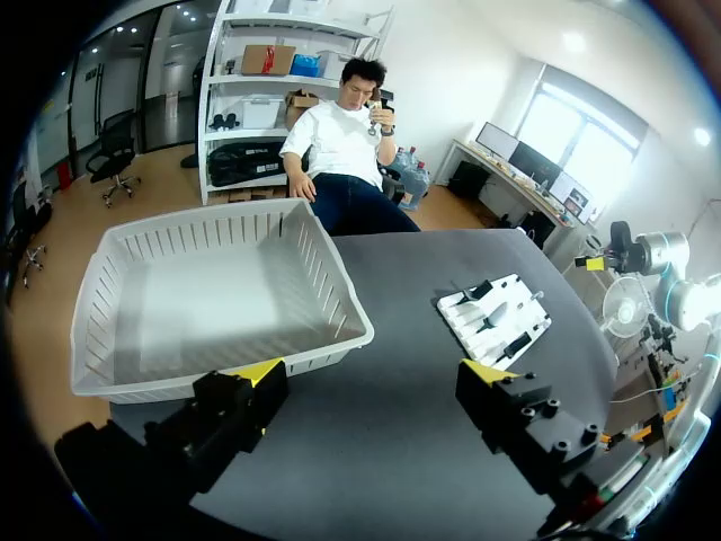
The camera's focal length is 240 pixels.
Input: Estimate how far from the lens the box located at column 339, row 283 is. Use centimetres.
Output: 25.6
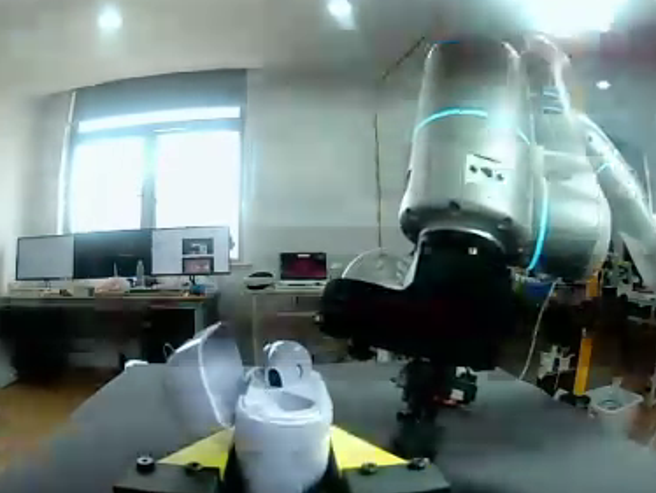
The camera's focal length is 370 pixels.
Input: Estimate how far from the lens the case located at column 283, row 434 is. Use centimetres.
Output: 8.5
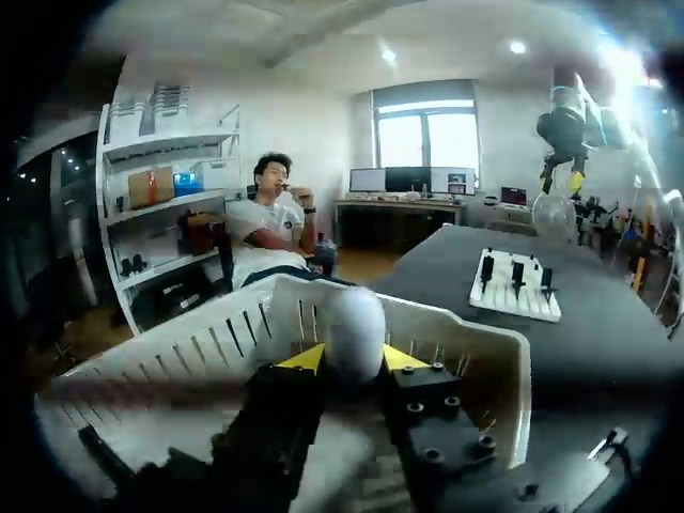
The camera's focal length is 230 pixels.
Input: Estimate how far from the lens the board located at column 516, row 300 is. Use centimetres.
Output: 27.0
